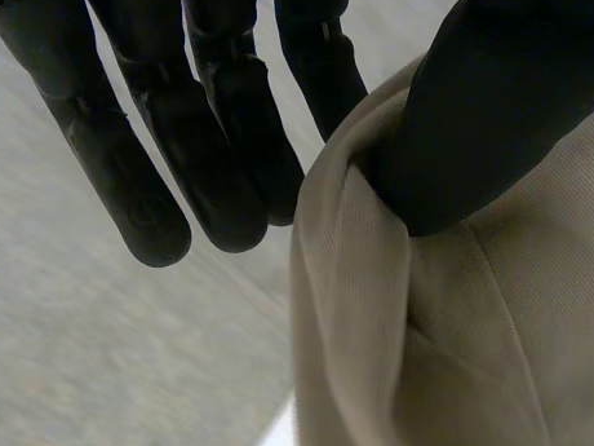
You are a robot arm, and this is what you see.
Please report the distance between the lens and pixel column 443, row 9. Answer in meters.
0.860

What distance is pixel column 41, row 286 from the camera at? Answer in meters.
0.540

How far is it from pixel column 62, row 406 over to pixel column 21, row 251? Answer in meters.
0.172

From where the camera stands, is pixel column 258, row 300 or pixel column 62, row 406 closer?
pixel column 62, row 406

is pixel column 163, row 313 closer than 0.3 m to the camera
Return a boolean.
False

